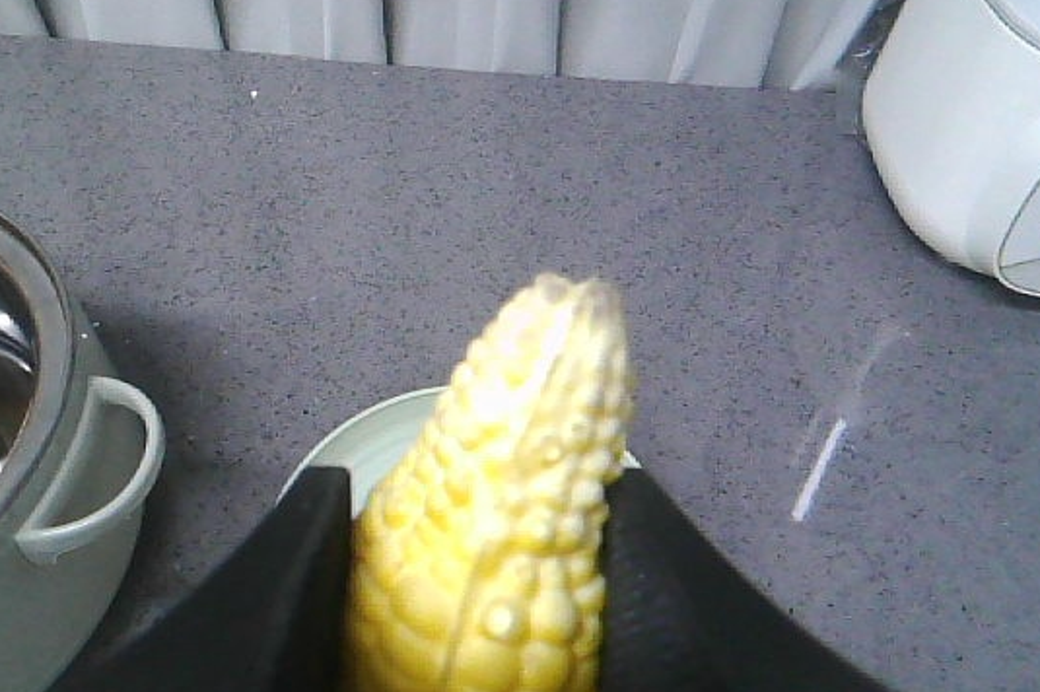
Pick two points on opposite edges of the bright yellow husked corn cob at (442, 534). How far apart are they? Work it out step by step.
Physical span ≈ 2.9 cm
Edges: (356, 528), (598, 547)
Apparent span = √((598 − 356)² + (547 − 528)²) = 243 px
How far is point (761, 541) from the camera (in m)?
0.491
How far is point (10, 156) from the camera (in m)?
0.651
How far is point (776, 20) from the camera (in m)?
0.692
